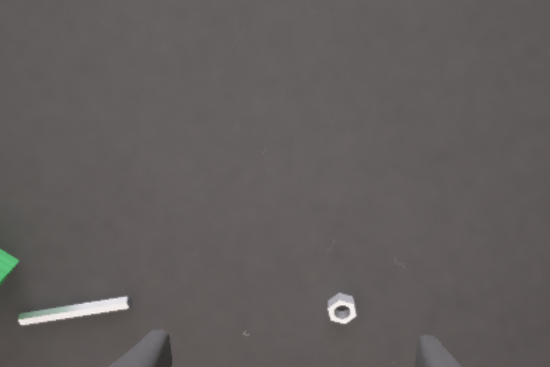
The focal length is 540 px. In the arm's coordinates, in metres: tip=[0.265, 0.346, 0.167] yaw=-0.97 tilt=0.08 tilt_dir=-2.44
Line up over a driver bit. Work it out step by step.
Driver bit: pixel (76, 310)
Where the gripper would land: (305, 181)
Offset right in the picture ≈ -0.114 m
Offset up in the picture ≈ -0.070 m
Picture right, in the arm's axes = (cos(yaw), sin(yaw)) = (cos(-0.97), sin(-0.97)) = (0.565, -0.825)
Picture up, in the arm's axes = (-sin(yaw), cos(yaw)) = (0.825, 0.565)
Move = offset right · picture right + offset up · picture up = -0.114 · (0.565, -0.825) + (-0.070) · (0.825, 0.565) = (-0.122, 0.054) m
New position = tip + move = (0.265, 0.346) + (-0.122, 0.054) = (0.143, 0.400) m
Length of the move = √((-0.122)² + 0.054²) = 0.133 m
Lined up already (within 0.02 m)? 0.133 ≥ 0.02, so no
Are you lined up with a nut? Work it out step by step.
Nut: pixel (342, 314)
Where the gripper would land: (305, 181)
Offset right in the picture ≈ 0.018 m
Offset up in the picture ≈ -0.072 m
Picture right, in the arm's axes = (cos(yaw), sin(yaw)) = (cos(-0.97), sin(-0.97)) = (0.565, -0.825)
Picture up, in the arm's axes = (-sin(yaw), cos(yaw)) = (0.825, 0.565)
Move = offset right · picture right + offset up · picture up = 0.018 · (0.565, -0.825) + (-0.072) · (0.825, 0.565) = (-0.049, -0.056) m
New position = tip + move = (0.265, 0.346) + (-0.049, -0.056) = (0.216, 0.290) m
Length of the move = √((-0.049)² + (-0.056)²) = 0.074 m
Lined up (within 0.02 m)? 0.074 ≥ 0.02, so no
